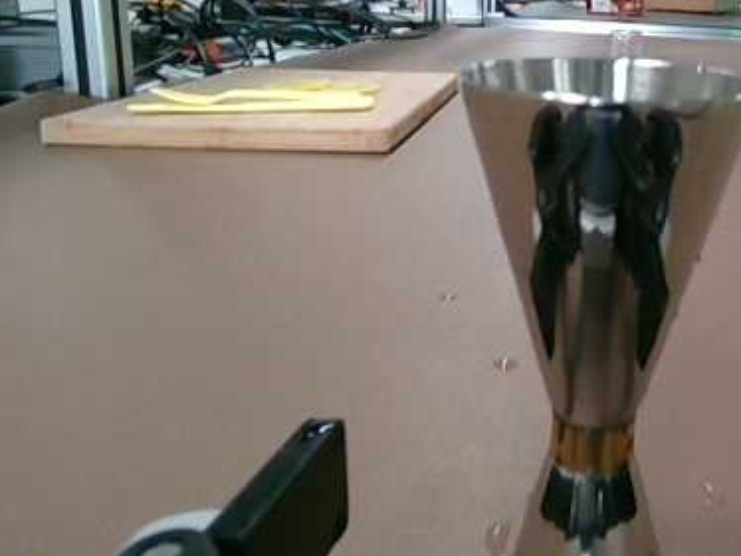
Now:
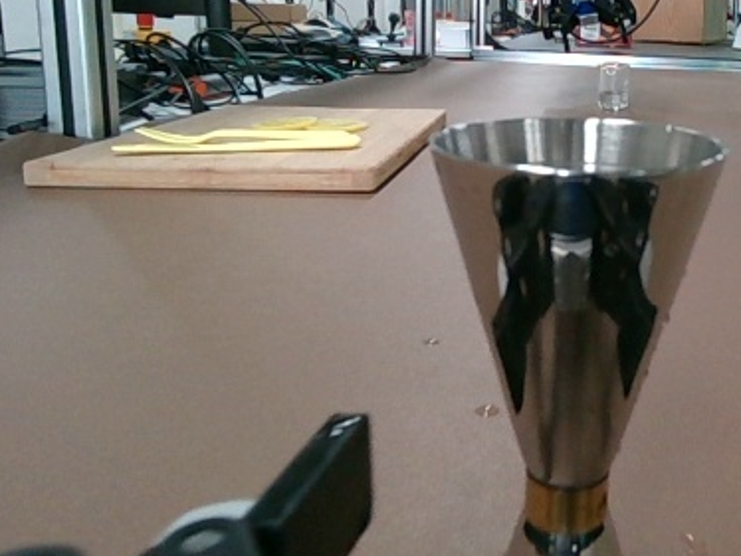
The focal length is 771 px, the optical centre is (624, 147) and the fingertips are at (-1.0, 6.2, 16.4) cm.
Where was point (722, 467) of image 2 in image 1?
[740, 422]
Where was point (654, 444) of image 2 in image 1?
[675, 399]
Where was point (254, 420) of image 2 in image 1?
[271, 372]
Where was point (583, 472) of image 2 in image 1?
[609, 414]
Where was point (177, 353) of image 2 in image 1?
[194, 307]
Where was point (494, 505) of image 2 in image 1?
[513, 454]
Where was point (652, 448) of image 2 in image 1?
[673, 403]
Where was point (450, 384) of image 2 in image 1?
[467, 339]
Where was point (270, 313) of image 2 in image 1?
[286, 269]
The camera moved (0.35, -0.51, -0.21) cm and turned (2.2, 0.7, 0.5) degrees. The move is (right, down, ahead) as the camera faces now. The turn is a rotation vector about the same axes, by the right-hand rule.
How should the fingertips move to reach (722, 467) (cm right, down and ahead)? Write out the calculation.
Same point in image 1: (740, 422)
Lens distortion: small, but the shift is too small to rely on once the turn is undone
Depth by eye ≈ 23.3 cm
Right of the camera = (x - centre x) * depth / focal length = (722 - 624) * 23.3 / 771 = 3.0 cm
Down from the camera = (y - centre y) * depth / focal length = (467 - 147) * 23.3 / 771 = 9.7 cm
Offset = (right, down, depth) - fingertips = (3.0, 9.7, 23.3) - (-1.0, 6.2, 16.4) = (4.0, 3.5, 6.9) cm
Would closing now pinch that exact spot? no
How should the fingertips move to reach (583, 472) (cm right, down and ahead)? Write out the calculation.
Same point in image 1: (609, 414)
Lens distortion: small
With the camera's turn undone = (609, 414) rotated by (-2.2, -0.7, -0.5) degrees = (602, 448)
Disparity in y = 448 - 472 = -24 px
Pixels from centre = 448 - 147 = 301 px
Depth = (focal length * move down - pixels from centre * move ahead) / disparity = (771 * (-0.51) - 301 * (-0.21)) / (-24) = (-393.21 - (-63.21)) / (-24) = -330 / (-24) = 13.8 cm
Right of the camera = (x - centre x) * depth / focal length = (583 - 624) * 13.8 / 771 = -0.7 cm
Down from the camera = (y - centre y) * depth / focal length = (472 - 147) * 13.8 / 771 = 5.8 cm
Offset = (right, down, depth) - fingertips = (-0.7, 5.8, 13.8) - (-1.0, 6.2, 16.4) = (0.3, -0.4, -2.6) cm
Would closing now pinch that exact spot? maybe
